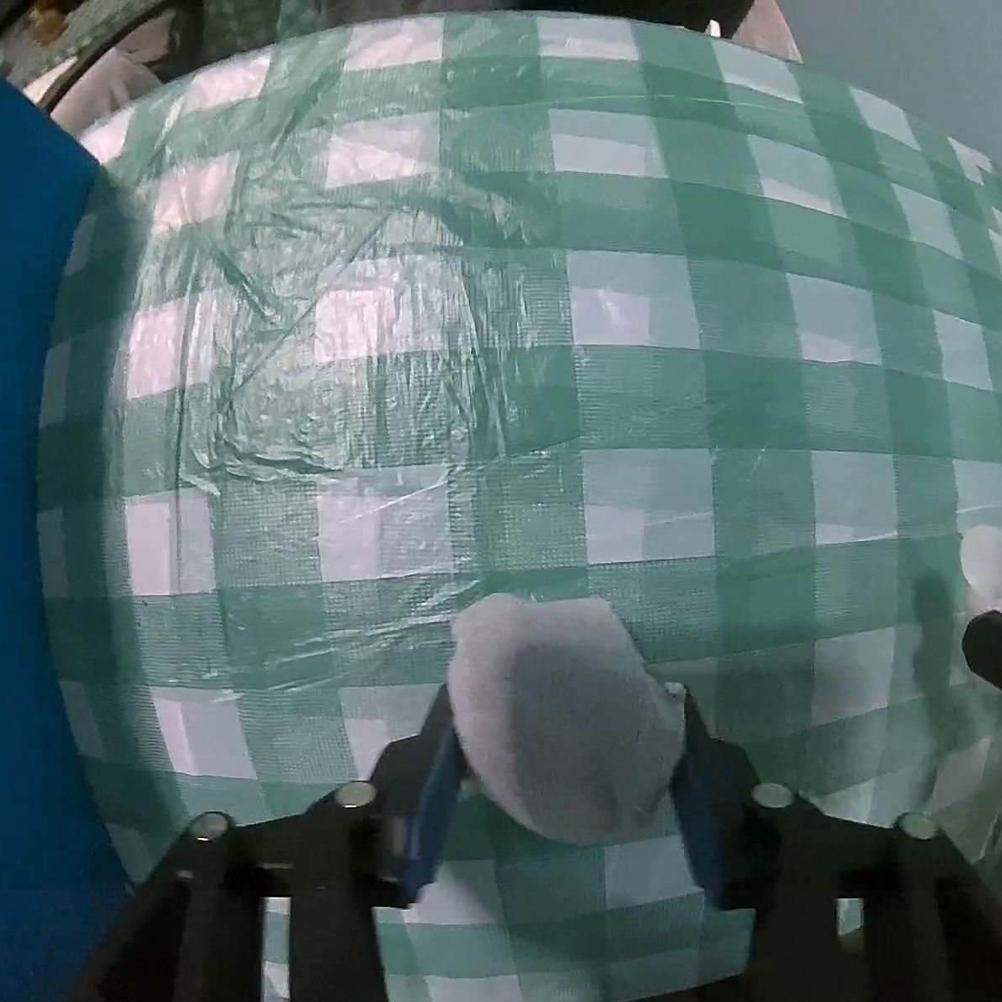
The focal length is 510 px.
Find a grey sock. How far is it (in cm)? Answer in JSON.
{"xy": [570, 738], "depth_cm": 9.2}
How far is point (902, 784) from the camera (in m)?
0.14
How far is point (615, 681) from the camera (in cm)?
9.6
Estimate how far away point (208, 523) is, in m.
0.11
